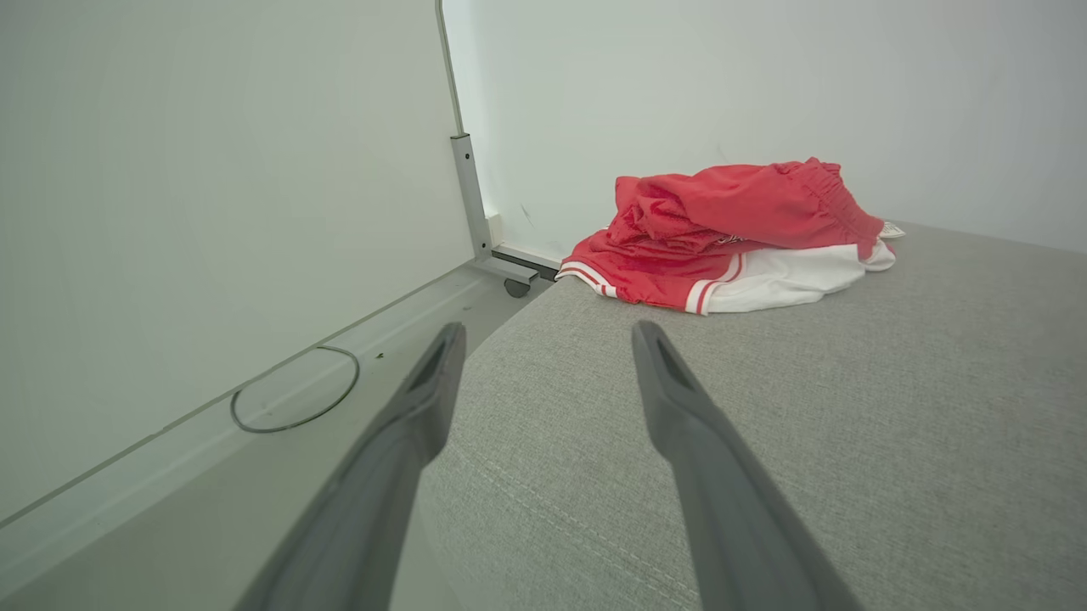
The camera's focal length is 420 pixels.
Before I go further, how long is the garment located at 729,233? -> Roughly 0.284 meters.
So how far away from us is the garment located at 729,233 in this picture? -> It's 0.314 meters away.
